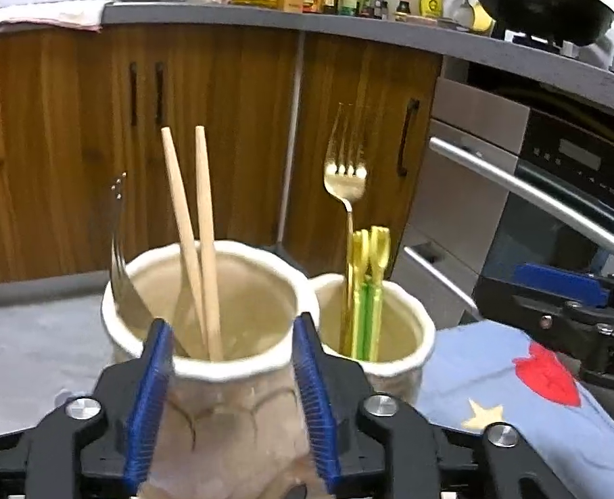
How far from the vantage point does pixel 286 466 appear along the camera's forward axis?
0.602 feet

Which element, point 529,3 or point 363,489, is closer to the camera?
point 363,489

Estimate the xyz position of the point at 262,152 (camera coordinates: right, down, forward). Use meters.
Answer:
(-0.121, -0.267, 1.124)

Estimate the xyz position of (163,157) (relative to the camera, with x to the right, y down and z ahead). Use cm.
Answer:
(-35.7, -23.2, 98.3)

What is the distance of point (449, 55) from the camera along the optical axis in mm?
599

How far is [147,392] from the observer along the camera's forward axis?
84 millimetres

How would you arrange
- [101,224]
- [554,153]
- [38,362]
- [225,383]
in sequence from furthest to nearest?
[101,224] > [38,362] > [554,153] > [225,383]

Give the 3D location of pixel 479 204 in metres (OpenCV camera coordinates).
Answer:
(0.289, -0.070, 0.648)

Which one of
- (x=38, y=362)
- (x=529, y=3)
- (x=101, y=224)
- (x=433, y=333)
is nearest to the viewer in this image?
(x=433, y=333)

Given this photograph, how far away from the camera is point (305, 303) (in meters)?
0.163

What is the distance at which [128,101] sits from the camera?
863mm

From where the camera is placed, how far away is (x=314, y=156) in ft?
3.488

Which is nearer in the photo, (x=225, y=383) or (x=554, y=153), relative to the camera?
(x=225, y=383)

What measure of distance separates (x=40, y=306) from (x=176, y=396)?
3.662 feet

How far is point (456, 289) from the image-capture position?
669 millimetres

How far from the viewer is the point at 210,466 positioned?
147mm

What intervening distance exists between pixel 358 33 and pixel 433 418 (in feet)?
2.452

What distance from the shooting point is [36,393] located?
76.3 cm

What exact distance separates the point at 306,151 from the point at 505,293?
96.4 centimetres

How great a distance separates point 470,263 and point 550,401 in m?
0.380

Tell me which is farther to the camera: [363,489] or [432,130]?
[432,130]

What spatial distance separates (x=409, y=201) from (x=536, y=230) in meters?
0.283

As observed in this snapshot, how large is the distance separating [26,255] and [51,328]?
0.687 ft
